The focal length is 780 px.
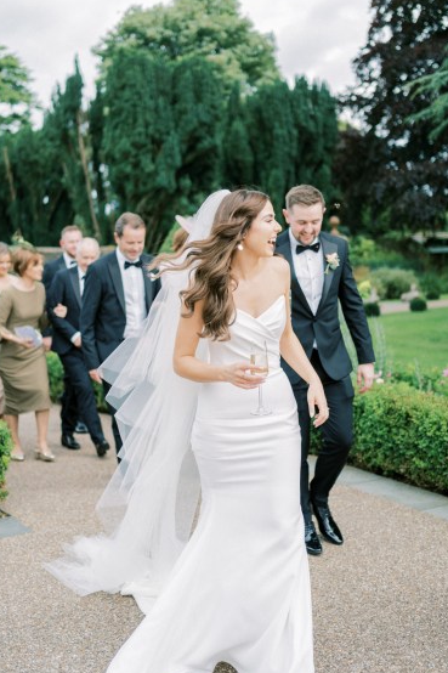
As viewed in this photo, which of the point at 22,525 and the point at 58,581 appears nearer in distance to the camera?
the point at 58,581

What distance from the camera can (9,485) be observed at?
6.35 metres

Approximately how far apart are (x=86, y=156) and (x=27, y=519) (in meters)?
17.2

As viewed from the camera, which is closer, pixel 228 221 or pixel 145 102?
pixel 228 221

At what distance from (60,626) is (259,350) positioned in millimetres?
1619

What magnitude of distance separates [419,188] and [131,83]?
7839mm

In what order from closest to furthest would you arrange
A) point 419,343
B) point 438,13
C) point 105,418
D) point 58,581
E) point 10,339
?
point 58,581
point 10,339
point 105,418
point 419,343
point 438,13

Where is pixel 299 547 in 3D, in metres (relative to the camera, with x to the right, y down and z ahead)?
(0.30, 0.83, 3.07)

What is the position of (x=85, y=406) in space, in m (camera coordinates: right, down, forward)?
(-1.32, 0.67, 7.42)

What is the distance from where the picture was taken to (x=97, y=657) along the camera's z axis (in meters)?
3.26

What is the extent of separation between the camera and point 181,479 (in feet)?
12.7

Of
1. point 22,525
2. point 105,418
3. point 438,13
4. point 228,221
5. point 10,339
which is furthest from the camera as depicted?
point 438,13

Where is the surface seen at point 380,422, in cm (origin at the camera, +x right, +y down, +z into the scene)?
(125, 68, 617)

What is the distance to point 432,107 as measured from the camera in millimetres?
12299

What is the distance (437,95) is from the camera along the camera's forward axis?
15.1 meters

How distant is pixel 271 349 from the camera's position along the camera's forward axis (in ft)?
10.7

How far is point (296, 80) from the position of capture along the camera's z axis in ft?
65.9

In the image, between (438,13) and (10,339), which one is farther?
(438,13)

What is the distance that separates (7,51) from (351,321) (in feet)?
118

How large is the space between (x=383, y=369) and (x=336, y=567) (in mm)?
3802

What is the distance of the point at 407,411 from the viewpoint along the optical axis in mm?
5944

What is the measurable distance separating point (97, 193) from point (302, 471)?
17.8 metres

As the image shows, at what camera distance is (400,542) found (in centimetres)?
465
